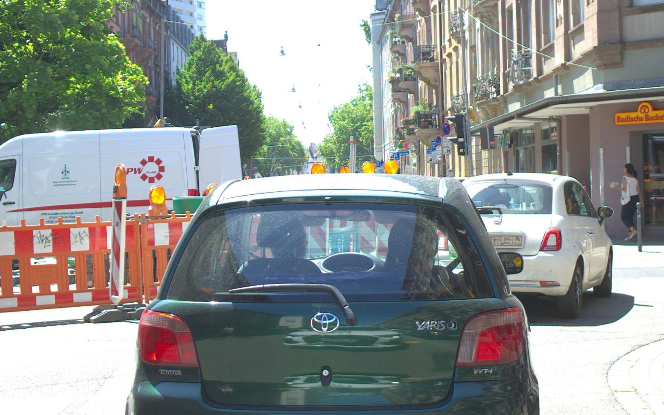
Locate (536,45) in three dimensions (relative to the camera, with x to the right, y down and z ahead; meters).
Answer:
(6.43, -5.06, 40.07)

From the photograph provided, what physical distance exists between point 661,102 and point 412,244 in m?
23.2

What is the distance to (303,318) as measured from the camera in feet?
15.2

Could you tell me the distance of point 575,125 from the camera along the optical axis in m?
32.9

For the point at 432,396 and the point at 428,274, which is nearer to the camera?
the point at 432,396

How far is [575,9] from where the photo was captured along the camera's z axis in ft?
108

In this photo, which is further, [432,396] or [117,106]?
[117,106]

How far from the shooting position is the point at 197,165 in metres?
25.1

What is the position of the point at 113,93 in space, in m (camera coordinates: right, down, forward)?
(-6.00, -3.10, 34.97)

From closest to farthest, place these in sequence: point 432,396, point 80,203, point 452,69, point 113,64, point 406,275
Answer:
point 432,396 < point 406,275 < point 80,203 < point 113,64 < point 452,69

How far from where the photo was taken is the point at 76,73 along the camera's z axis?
114 ft

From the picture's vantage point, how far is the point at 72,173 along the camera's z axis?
25.1 metres

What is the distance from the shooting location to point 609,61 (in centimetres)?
2880

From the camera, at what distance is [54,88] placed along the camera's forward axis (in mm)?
32633

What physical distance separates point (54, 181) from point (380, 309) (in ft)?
69.1

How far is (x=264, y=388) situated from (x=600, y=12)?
26.3 m

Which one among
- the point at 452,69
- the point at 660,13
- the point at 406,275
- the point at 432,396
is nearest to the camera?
the point at 432,396

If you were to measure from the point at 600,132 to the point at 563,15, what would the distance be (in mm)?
7742

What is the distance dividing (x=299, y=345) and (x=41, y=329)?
30.3 feet

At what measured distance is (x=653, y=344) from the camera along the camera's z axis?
11.6 m

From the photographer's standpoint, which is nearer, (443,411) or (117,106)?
(443,411)

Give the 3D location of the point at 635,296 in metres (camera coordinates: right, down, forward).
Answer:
(3.72, 1.08, 15.68)

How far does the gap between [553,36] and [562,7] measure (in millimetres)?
855
